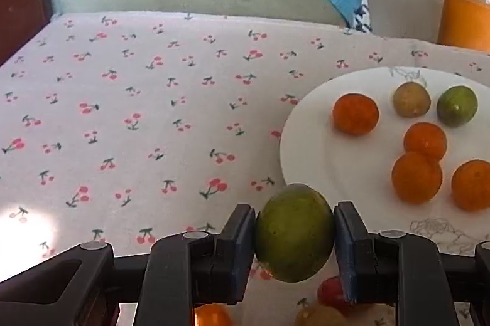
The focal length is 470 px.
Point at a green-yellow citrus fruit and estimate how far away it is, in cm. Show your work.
Pixel: (294, 232)
Opposite edges: (264, 264), (326, 202)
Apparent size = sqrt((326 - 264)^2 + (264 - 202)^2) = 88 px
True size ≈ 2.7 cm
Distance = focal length * true size / apparent size = 470 * 2.7 / 88 = 14.4 cm
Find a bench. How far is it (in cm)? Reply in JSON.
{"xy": [78, 145], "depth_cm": 30.5}
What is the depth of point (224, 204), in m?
0.281
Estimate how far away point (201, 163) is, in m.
0.306
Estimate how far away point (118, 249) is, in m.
0.243
